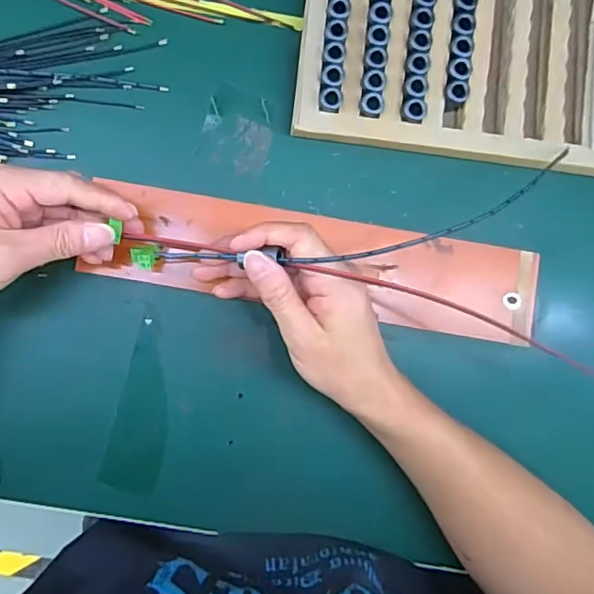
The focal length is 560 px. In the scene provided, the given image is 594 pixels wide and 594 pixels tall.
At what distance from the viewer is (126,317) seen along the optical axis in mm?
413

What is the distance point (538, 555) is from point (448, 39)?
35.5cm

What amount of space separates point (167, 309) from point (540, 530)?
0.286m

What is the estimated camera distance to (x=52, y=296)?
15.82 inches

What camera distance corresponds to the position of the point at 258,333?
0.433m

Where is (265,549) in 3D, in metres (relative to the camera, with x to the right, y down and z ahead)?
(-0.027, 0.174, 0.422)

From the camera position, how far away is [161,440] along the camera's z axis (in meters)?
0.423

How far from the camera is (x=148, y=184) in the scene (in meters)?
0.414

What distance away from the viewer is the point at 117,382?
1.363 feet

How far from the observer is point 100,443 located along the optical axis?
41.6 centimetres

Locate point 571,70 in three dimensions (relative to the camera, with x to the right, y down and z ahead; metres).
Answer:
(0.208, -0.179, 0.435)

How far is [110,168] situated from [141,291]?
0.322 ft

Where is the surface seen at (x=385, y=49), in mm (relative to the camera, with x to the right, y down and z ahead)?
(64, -187, 403)

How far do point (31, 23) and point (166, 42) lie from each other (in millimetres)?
105

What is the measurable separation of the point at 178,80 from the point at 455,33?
0.699 feet

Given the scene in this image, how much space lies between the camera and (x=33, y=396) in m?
0.405

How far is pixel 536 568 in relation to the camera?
0.393 m

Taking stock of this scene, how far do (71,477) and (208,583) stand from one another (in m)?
0.131
